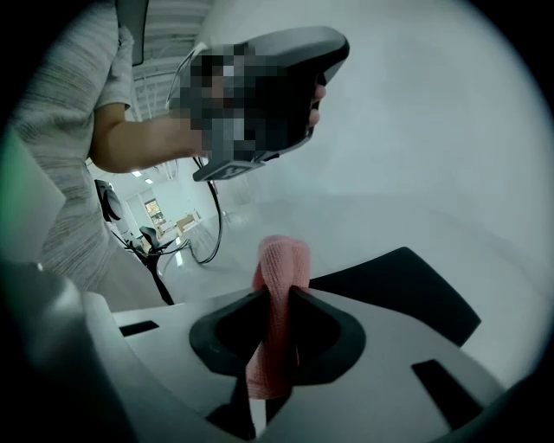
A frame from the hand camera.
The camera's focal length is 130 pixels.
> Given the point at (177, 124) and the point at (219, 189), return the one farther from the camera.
The point at (219, 189)
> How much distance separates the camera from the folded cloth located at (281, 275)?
Roughly 9.8 centimeters
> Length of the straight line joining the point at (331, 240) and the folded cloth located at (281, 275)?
Roughly 19.7 centimeters
